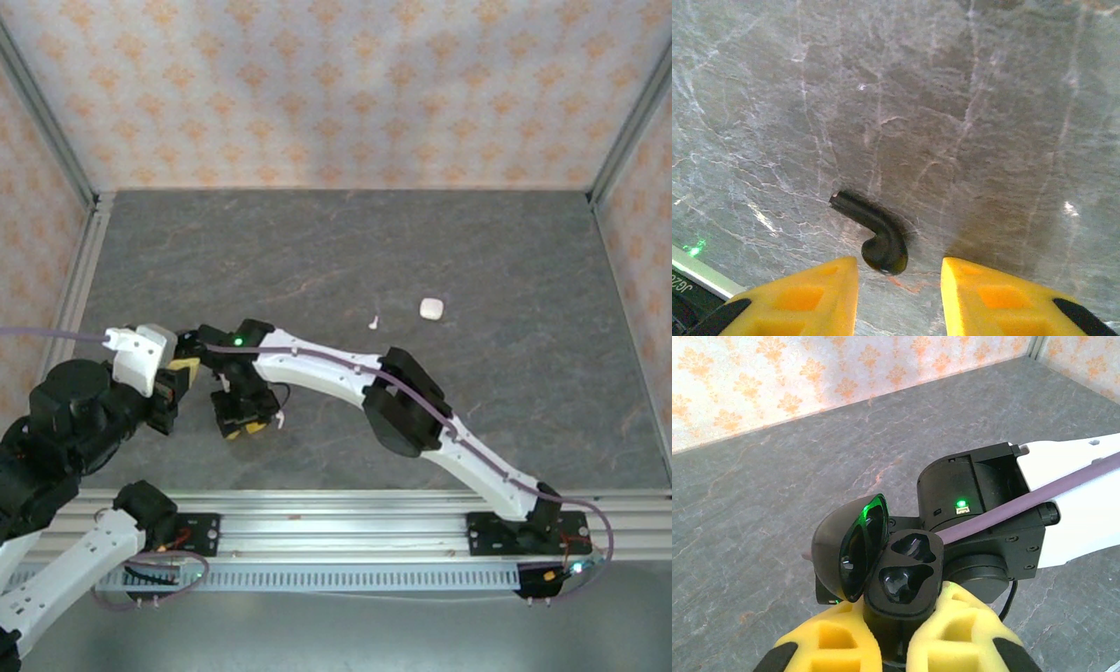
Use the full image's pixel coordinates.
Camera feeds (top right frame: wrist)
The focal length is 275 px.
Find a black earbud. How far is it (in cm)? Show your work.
Position in the image: (876, 237)
Endpoints: (849, 191), (901, 272)
Size in pixels = sqrt((901 - 849)^2 + (272 - 191)^2) = 96 px
True size ≈ 3.1 cm
Distance = focal length * true size / size in pixels = 275 * 3.1 / 96 = 8.9 cm
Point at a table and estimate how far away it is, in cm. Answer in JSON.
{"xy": [966, 98], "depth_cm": 6.1}
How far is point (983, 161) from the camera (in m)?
0.067
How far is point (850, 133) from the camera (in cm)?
7.6
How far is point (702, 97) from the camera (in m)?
0.088
